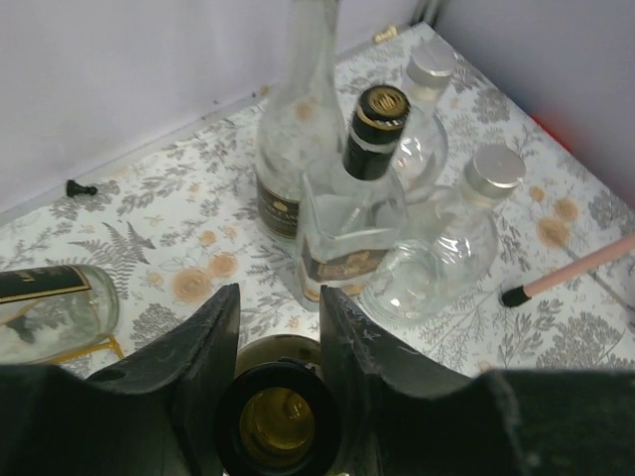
Q: If you cropped inward from the right edge of this photo, which would be cut off first, the grey cap at column 431, row 66 or the wine bottle at column 22, row 316?
A: the grey cap
Q: Does moving the wine bottle at column 22, row 316 rightward, as the camera sees it, eat into the gap between it and the grey cap at column 431, row 66?
A: yes
